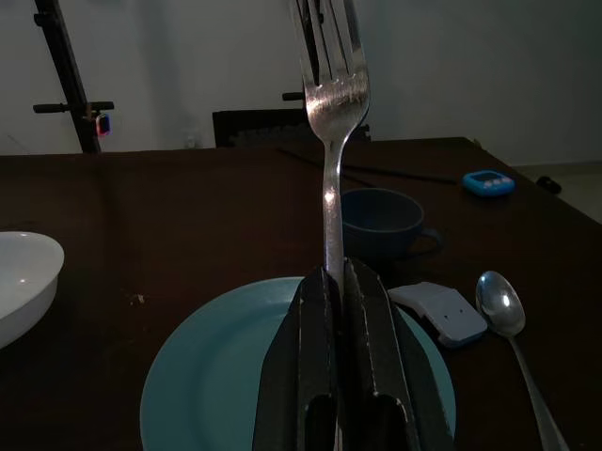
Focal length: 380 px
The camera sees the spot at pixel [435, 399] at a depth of 0.06 m.
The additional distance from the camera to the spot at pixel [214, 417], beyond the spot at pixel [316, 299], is 0.17 m.
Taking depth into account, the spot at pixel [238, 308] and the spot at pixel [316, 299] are 0.26 m apart.
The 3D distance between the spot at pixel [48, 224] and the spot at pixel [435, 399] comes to 0.53 m.
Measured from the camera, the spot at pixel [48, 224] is 0.47 m away.
